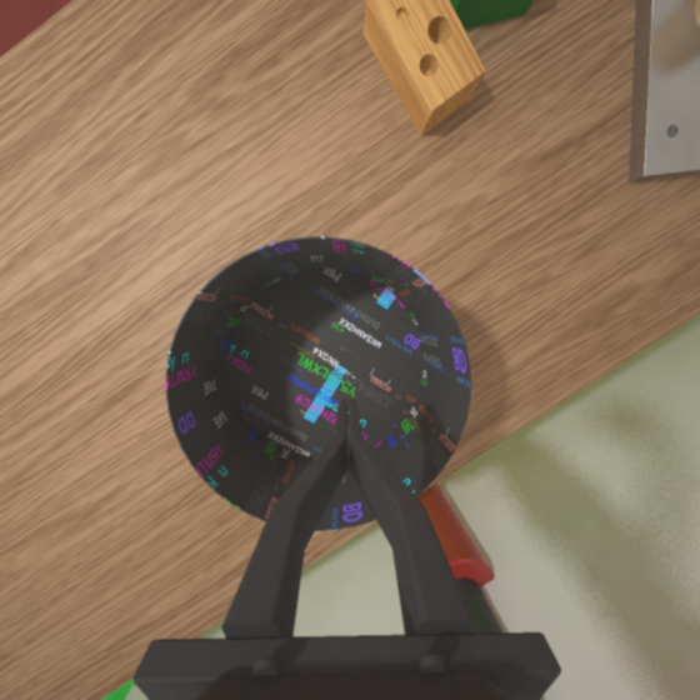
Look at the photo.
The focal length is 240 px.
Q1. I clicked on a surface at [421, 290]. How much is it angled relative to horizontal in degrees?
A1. 90

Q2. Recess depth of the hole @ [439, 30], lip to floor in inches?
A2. 0.6

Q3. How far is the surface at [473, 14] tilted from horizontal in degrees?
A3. 90

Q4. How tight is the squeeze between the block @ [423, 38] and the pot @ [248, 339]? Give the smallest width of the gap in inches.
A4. 5.7

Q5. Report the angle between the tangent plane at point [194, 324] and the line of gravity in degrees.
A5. 0

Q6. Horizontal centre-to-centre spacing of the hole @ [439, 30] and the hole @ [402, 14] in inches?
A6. 1.3

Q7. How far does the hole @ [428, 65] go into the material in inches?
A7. 0.4

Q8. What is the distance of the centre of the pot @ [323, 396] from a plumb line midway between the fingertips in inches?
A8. 0.6

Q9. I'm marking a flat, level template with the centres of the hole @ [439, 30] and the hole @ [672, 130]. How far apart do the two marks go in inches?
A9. 9.7

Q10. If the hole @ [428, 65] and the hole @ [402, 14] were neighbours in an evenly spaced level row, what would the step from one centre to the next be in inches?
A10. 1.7

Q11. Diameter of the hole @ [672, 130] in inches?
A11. 0.5

